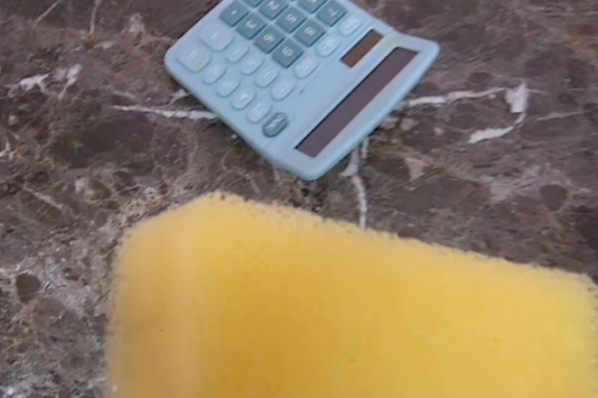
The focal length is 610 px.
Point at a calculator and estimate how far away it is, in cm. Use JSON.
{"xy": [297, 66], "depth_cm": 39.3}
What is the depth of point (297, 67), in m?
0.39
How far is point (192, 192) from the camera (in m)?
0.39
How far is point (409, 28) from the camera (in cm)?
43.0
